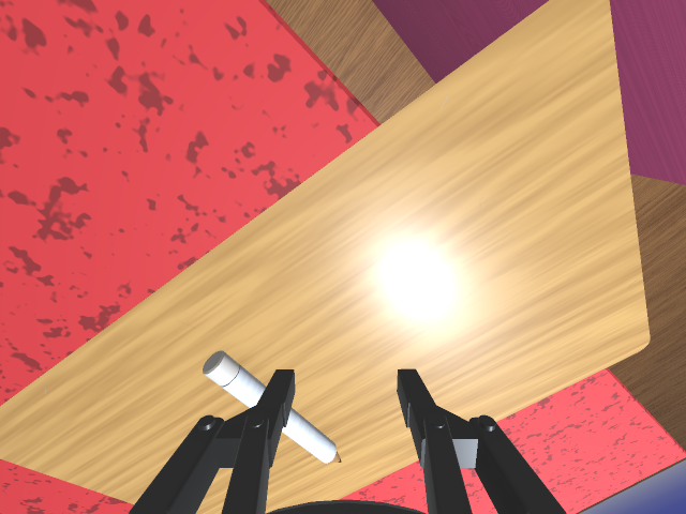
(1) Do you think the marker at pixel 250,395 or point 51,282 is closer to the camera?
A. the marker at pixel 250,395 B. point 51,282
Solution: B. point 51,282
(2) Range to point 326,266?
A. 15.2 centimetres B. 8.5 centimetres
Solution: A. 15.2 centimetres
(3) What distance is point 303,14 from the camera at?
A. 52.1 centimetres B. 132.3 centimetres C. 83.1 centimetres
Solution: C. 83.1 centimetres
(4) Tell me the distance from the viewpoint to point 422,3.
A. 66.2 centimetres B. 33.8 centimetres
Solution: A. 66.2 centimetres
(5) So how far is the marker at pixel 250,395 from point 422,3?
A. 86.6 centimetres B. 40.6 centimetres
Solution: A. 86.6 centimetres
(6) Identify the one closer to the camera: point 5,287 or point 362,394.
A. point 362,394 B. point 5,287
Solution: B. point 5,287
